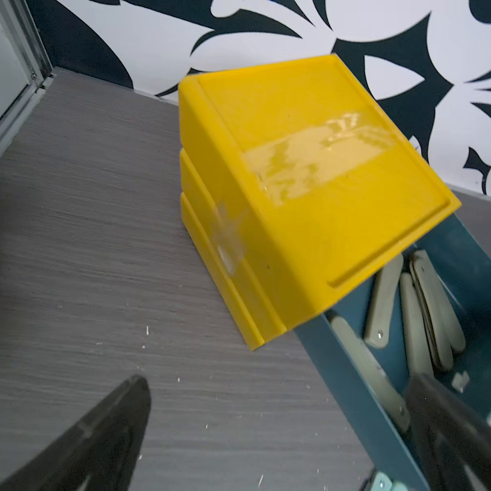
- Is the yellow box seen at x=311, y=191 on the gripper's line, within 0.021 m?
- no
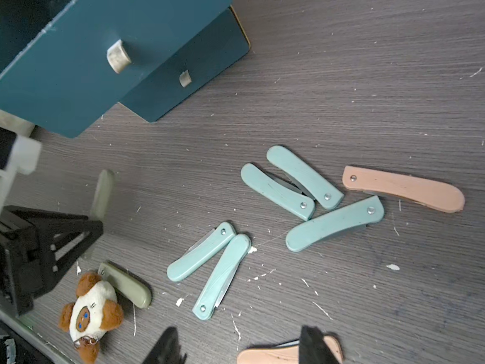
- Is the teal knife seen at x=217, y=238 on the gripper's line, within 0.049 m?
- no
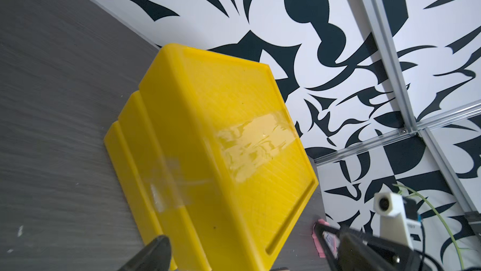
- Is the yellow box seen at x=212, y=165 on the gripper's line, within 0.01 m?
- no
